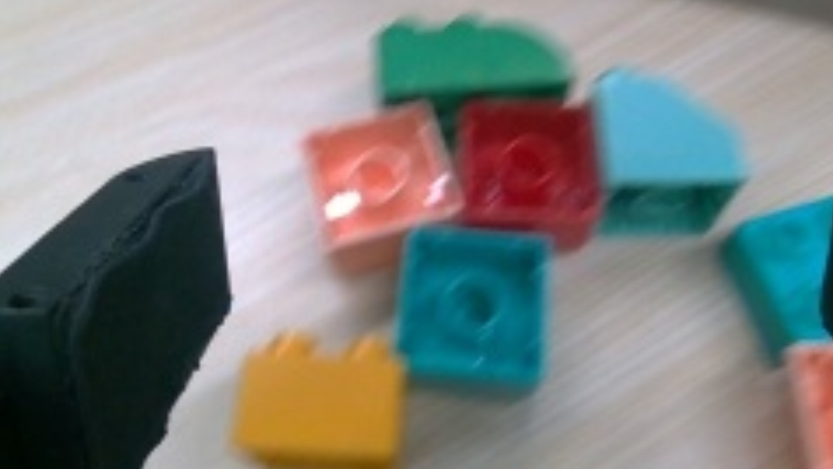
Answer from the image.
> To bring the yellow brick located at column 323, row 400 to the green brick located at column 470, row 64, is the motion to the right or to the left in the image?
(a) right
(b) left
a
> To place the yellow brick located at column 323, row 400 at the teal brick located at column 474, row 306, which direction across the image would it travel, left or right?
(a) left
(b) right
b
> Judging by the photo, is the red brick located at column 530, row 169 more to the left or more to the right than the yellow brick located at column 323, row 400?
(a) left
(b) right
b
> Judging by the image, which way, down or up, should the red brick located at column 530, row 169 go to reach the yellow brick located at column 323, row 400?
(a) down
(b) up
a
